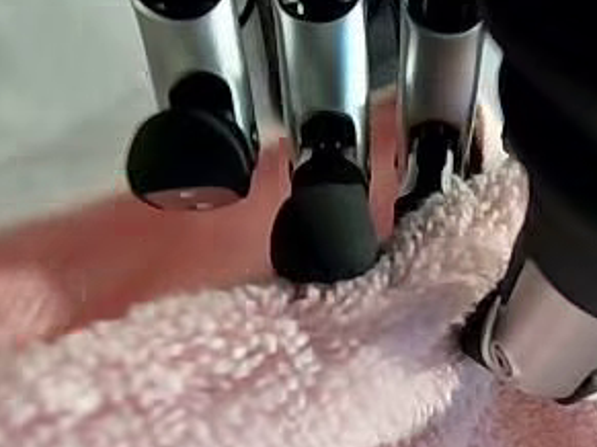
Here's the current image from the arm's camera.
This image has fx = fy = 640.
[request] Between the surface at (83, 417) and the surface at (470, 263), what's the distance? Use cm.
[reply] 8.1 centimeters
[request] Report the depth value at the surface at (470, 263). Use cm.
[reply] 13.3 centimeters
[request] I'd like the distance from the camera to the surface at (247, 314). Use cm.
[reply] 13.0 centimeters
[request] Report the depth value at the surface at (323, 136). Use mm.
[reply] 142 millimeters
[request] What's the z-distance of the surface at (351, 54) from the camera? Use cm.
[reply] 13.2 centimeters
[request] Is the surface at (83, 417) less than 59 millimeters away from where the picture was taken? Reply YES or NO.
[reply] NO
